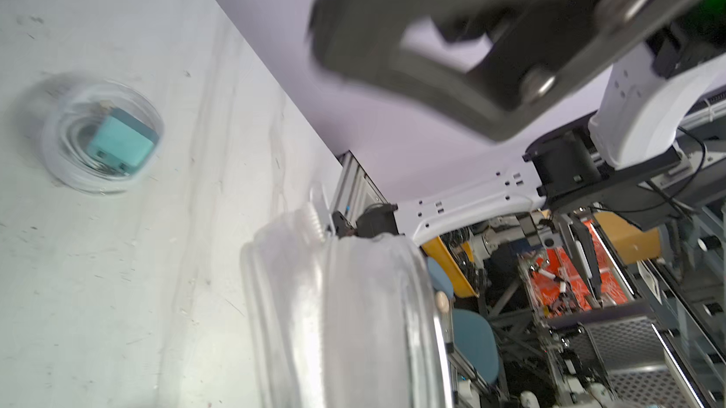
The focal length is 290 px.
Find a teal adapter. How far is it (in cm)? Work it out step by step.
Location: (102, 138)
Opposite edges: (107, 166), (137, 119)
Apparent size = sqrt((137 - 107)^2 + (166 - 119)^2) = 56 px
Real size ≈ 5.5 cm
Distance = focal length * real size / apparent size = 290 * 5.5 / 56 = 28.5 cm
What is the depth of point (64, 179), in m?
0.25
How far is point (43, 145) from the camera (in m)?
0.25
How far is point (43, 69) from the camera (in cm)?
27.5
